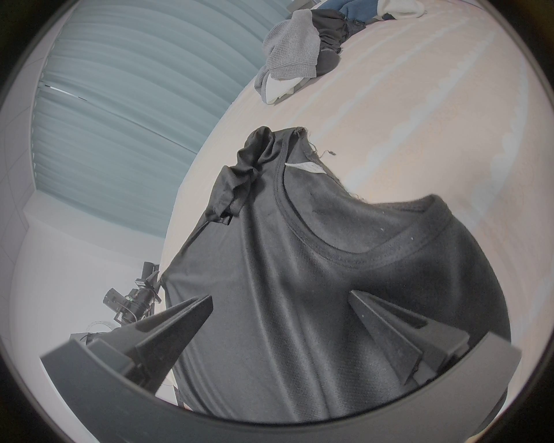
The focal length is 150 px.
how far apart the surface at (138, 212) and the surface at (205, 123)
~156.9 cm
closest to cam between the surface at (138, 212) and the surface at (252, 157)?
the surface at (252, 157)
What's the extra depth of the surface at (159, 243) beyond the surface at (294, 206)?
~193.0 cm
please estimate depth for the surface at (252, 321)
~12.7 cm
What's the distance from my viewpoint to the surface at (339, 193)?
~10.5 cm
Work out how far the surface at (205, 123) is from the camera's viewpoint.
~116.2 cm
